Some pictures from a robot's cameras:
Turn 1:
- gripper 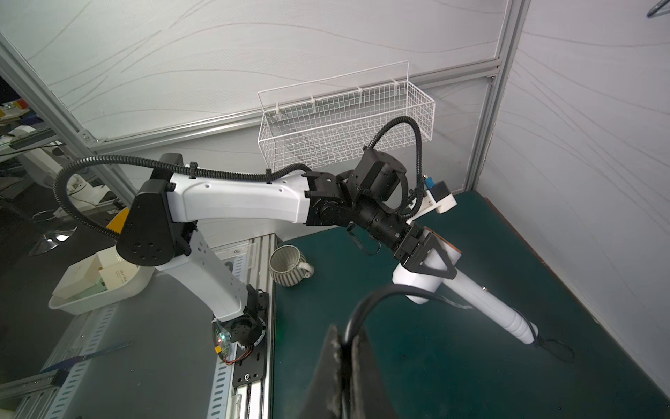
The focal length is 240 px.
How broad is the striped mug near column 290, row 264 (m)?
0.103 m
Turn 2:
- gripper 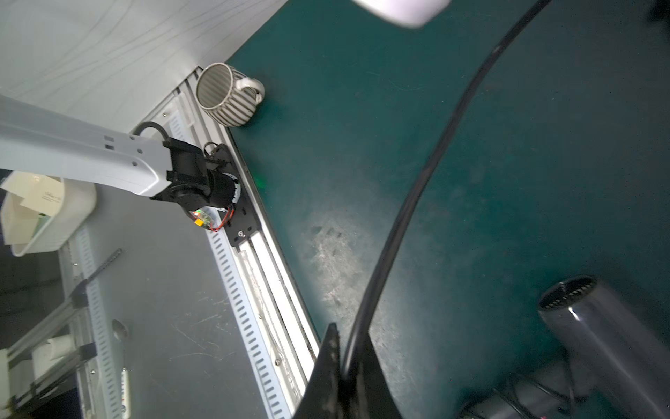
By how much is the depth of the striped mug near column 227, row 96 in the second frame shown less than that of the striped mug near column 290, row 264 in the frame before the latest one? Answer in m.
0.263 m
